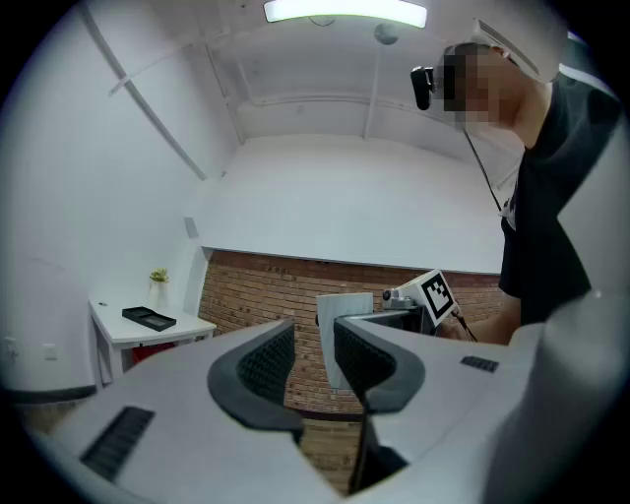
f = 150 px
<question>How far off is the surface at [214, 282] from the surface at [383, 134]?</question>
<answer>2.59 m</answer>
<question>distance from the surface at [268, 320] to the surface at [294, 150]?</question>
<answer>1.84 m</answer>
<question>Find the difference in distance from the camera, the surface at [342, 137] versus the surface at [214, 282].</question>
<answer>0.28 m</answer>
